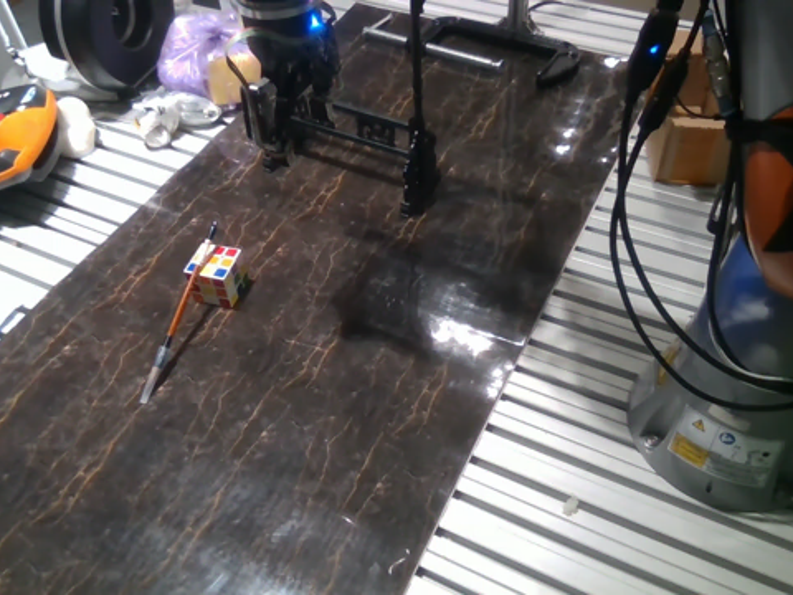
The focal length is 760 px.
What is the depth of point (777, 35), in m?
0.457
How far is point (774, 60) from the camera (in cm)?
46.5
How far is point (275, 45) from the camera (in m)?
0.709
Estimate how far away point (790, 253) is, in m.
0.492
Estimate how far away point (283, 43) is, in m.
0.708
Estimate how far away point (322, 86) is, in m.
0.821
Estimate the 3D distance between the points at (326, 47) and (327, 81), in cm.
3.7
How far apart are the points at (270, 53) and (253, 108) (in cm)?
5.4
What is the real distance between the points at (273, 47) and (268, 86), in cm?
4.1
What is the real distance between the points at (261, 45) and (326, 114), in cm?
14.9
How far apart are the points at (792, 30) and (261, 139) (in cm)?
47.6
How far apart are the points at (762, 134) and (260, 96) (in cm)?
44.0
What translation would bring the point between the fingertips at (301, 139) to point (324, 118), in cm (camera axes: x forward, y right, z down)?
2.2, 2.3, -2.9
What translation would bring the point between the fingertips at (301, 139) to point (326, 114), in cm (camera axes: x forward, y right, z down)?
1.8, 2.5, -3.1
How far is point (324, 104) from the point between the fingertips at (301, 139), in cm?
4.8
